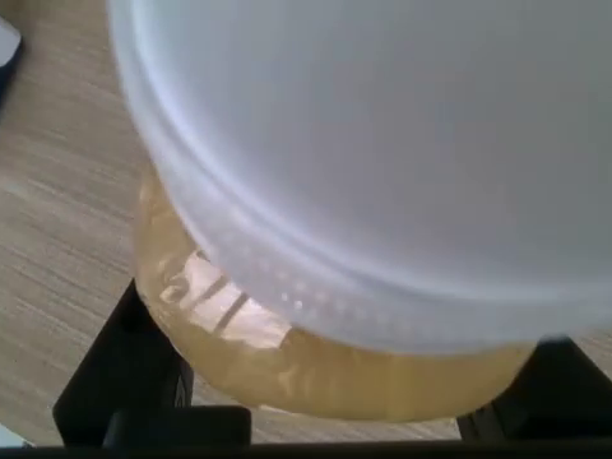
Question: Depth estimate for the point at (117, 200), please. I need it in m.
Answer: 0.239 metres

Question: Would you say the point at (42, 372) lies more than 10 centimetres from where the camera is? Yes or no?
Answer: yes

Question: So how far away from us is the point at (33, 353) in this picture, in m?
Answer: 0.227 metres

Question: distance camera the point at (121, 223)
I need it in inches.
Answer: 9.3 inches

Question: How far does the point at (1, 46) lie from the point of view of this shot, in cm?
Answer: 23.2 centimetres

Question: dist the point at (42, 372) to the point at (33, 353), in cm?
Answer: 1.3 centimetres

